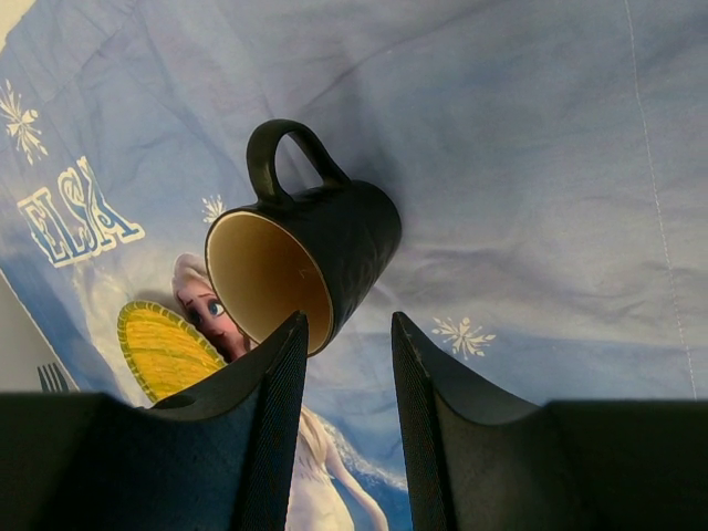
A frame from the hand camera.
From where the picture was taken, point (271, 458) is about 8.3 cm away.
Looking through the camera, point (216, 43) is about 22.2 cm away.
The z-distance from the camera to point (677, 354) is 17.5 cm.
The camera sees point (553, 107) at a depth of 16.0 cm.
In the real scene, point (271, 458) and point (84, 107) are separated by 33.6 cm, point to point.
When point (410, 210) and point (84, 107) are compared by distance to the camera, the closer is point (410, 210).
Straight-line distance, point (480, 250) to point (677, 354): 8.9 cm.
